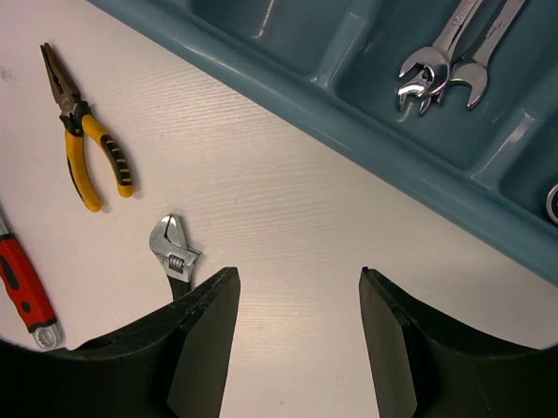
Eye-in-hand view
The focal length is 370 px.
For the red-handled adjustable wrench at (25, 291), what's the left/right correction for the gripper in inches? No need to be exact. Left by 11 inches
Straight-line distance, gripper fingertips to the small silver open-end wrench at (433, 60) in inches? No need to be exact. 8 inches
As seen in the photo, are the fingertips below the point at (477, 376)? No
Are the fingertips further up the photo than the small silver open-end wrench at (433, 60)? No
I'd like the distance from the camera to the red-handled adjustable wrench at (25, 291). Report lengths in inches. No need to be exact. 15 inches
